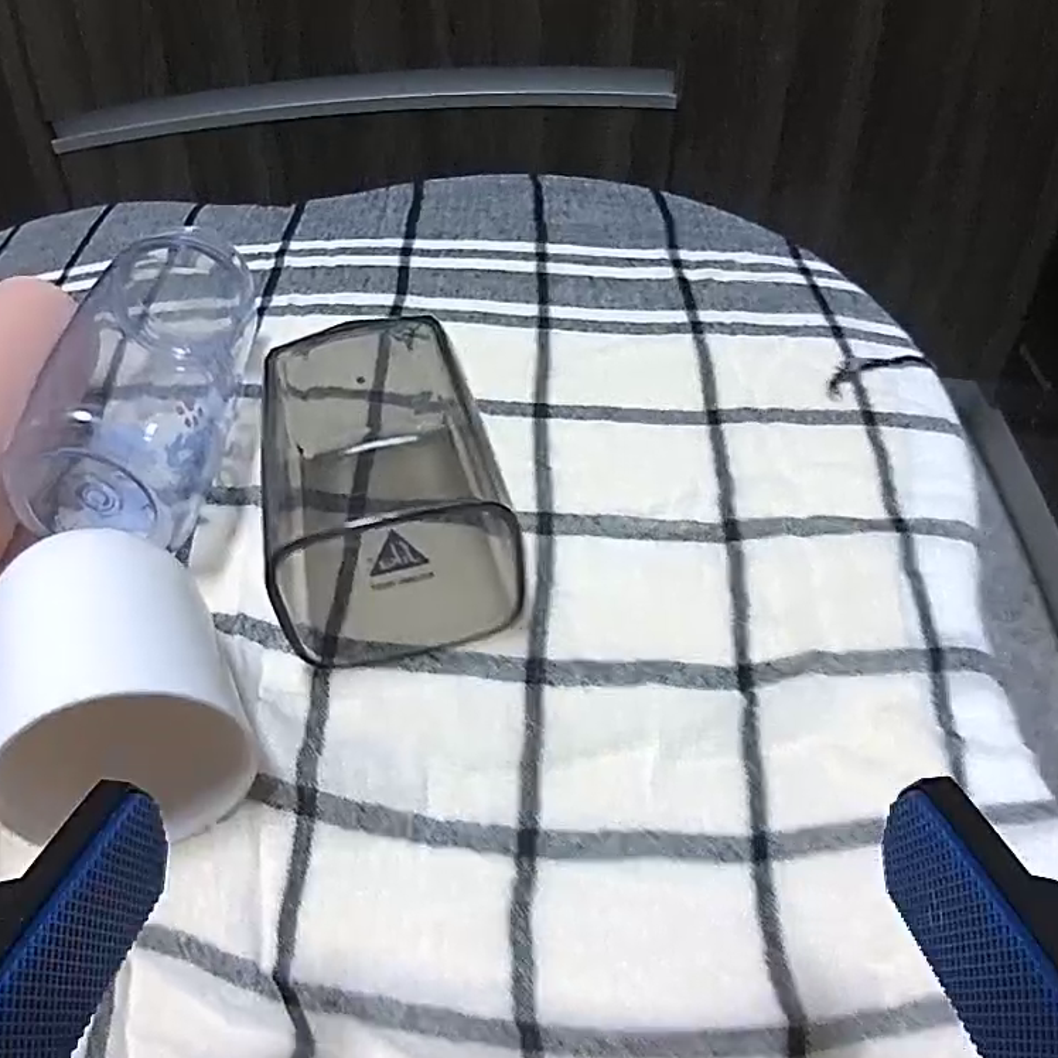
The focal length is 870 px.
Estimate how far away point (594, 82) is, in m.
0.685
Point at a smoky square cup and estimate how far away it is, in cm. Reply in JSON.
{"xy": [384, 487], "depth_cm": 21.8}
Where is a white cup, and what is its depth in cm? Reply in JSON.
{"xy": [108, 682], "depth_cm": 16.7}
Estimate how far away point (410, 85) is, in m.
0.684
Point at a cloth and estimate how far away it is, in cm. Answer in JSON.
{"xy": [652, 698], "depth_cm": 23.8}
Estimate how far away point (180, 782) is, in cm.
19.4
